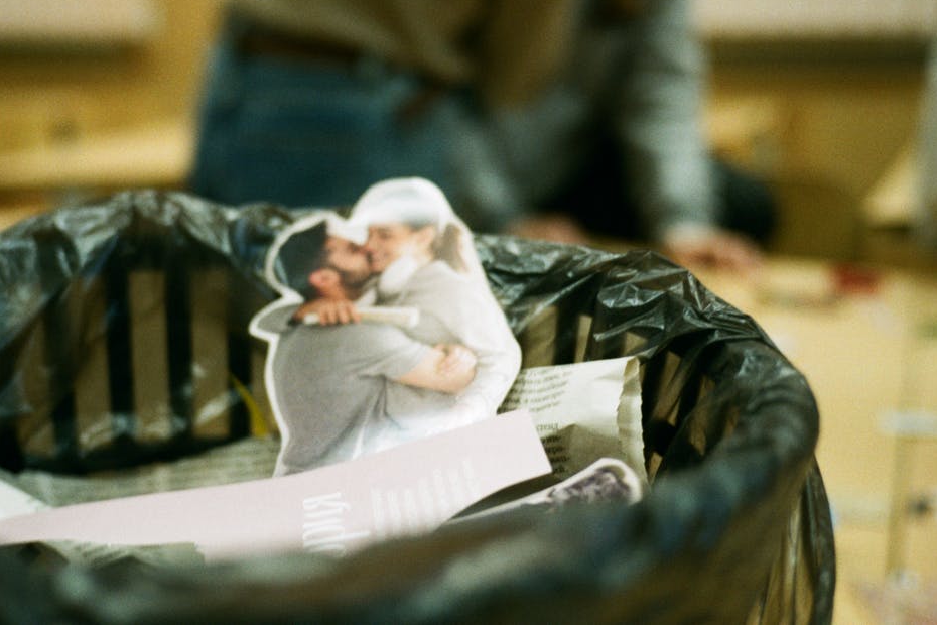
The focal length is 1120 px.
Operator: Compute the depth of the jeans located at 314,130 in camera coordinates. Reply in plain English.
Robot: Seen from the camera, the jeans located at 314,130 lies at a depth of 5.1 ft.
